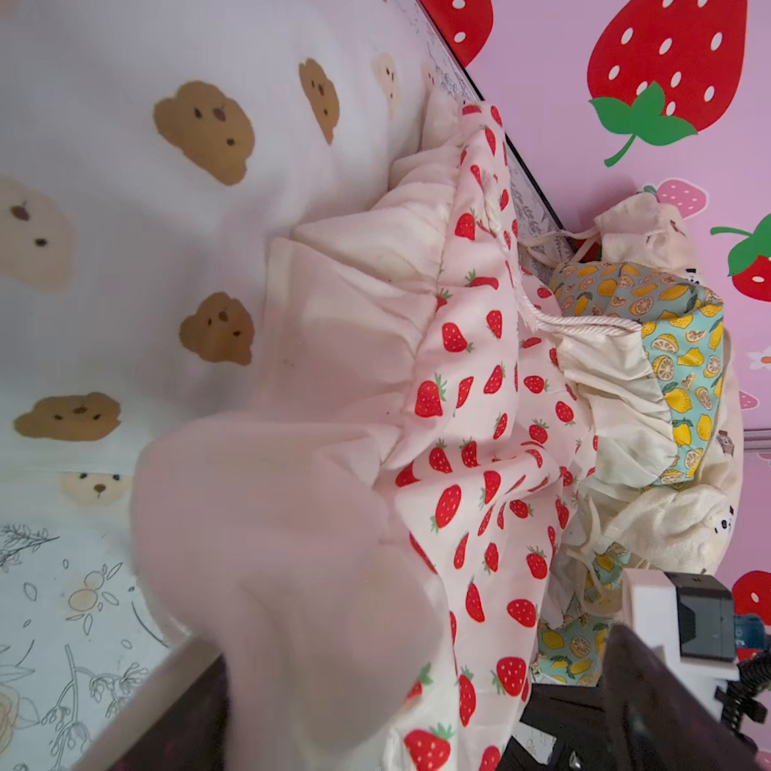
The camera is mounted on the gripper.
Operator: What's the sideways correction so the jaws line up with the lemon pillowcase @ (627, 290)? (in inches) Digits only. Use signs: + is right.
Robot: 6.6
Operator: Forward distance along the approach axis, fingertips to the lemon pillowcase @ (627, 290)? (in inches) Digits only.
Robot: 13.1
